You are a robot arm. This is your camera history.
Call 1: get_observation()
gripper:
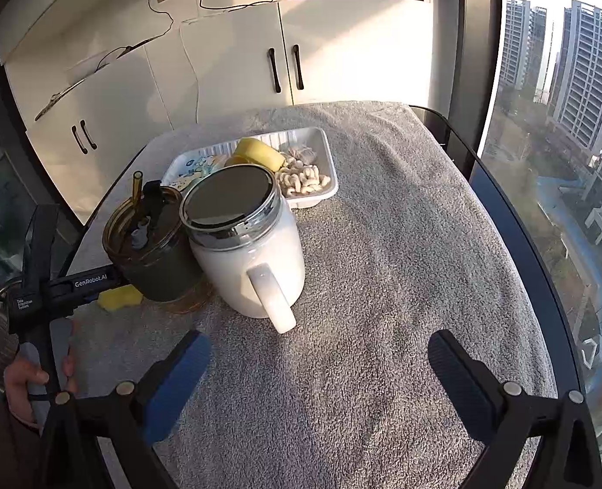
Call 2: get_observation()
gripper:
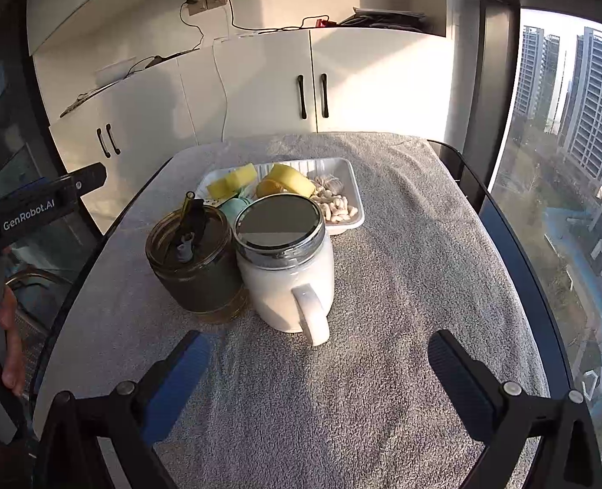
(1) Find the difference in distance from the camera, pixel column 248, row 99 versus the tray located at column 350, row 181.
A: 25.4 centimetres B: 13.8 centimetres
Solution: A
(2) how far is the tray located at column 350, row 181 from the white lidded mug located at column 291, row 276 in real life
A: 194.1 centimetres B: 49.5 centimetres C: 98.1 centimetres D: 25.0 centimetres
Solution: D
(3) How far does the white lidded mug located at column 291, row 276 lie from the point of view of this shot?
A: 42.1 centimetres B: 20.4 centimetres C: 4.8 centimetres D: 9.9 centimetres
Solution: B
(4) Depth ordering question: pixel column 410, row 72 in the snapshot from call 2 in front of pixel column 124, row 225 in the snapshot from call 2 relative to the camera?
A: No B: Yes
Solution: A
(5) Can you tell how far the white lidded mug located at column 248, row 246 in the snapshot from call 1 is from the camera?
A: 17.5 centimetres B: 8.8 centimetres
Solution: A
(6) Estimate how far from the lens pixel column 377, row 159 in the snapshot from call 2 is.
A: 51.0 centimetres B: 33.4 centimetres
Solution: A
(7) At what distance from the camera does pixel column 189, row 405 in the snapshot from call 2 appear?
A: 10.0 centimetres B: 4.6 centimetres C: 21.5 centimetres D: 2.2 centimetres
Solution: C
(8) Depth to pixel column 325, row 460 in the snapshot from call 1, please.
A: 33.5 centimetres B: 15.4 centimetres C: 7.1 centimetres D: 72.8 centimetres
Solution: B
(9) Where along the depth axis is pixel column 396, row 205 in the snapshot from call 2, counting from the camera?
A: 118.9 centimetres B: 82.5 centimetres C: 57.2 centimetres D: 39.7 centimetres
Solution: D
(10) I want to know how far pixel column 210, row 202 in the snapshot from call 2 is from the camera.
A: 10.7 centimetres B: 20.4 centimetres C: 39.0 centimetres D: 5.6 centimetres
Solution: C
